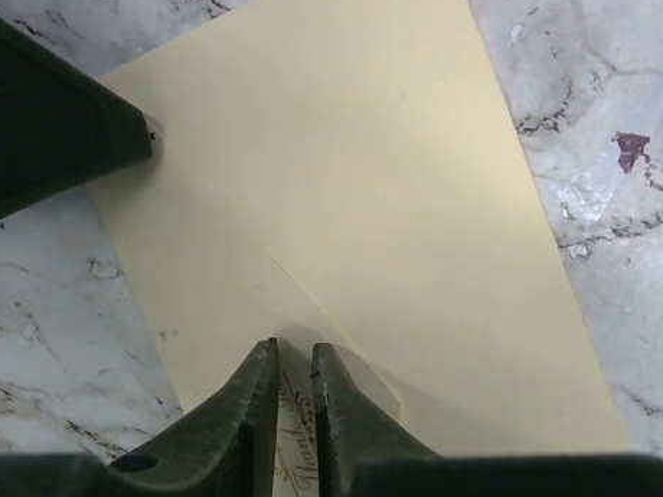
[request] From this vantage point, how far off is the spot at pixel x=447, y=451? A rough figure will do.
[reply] It's roughly 150mm from the lens.
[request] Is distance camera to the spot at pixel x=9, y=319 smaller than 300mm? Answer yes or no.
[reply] Yes.
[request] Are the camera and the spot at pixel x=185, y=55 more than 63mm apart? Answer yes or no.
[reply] Yes.
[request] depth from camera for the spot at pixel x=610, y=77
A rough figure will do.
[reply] It's 138mm away.
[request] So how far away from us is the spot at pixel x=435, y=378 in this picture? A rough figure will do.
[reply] Close to 149mm.
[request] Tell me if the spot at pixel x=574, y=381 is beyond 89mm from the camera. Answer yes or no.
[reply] Yes.
